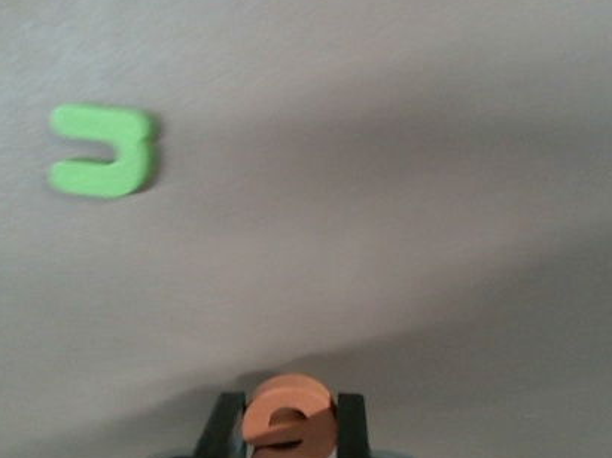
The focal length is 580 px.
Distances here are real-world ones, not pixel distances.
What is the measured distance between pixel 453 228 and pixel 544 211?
2.7 centimetres

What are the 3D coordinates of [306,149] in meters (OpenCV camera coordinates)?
(0.000, -0.022, 0.160)

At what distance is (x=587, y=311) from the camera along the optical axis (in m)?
0.171

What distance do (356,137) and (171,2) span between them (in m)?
0.061

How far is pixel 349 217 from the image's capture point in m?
0.164

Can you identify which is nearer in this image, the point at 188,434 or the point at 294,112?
the point at 294,112

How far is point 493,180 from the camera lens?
16.2 cm

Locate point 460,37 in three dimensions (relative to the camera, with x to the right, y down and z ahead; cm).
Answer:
(4.2, -5.2, 15.4)

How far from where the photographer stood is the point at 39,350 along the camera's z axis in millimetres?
172

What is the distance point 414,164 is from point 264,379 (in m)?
0.078

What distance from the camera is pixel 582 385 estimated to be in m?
0.176

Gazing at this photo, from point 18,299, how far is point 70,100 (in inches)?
2.33

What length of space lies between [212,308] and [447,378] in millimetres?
74

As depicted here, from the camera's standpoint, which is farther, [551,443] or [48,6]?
[551,443]

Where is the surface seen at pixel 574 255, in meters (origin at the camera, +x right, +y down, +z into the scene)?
(0.080, 0.008, 0.167)

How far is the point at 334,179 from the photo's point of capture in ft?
0.531

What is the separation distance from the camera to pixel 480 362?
174 mm

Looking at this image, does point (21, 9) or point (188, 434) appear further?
point (188, 434)

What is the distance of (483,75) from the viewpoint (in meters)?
0.156

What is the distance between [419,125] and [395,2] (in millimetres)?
34

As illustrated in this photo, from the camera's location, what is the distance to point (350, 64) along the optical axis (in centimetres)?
15.5
